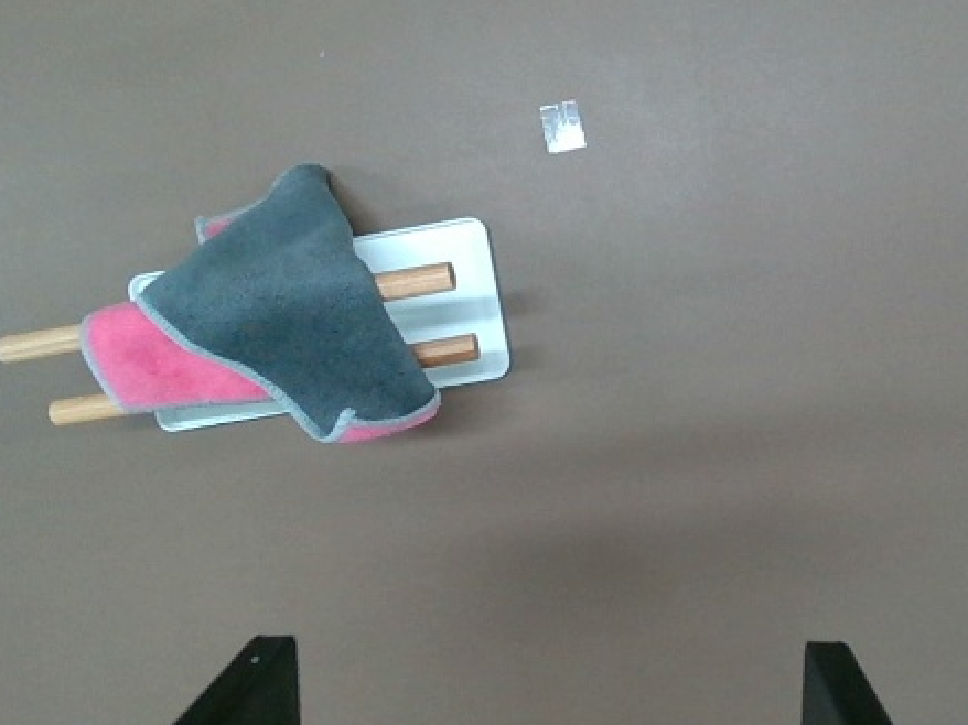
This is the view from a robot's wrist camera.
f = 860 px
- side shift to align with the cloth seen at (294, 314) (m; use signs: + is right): -0.15
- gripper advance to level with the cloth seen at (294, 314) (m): 0.27
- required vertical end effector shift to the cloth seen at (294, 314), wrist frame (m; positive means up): 0.05
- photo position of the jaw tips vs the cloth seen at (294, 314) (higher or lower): lower
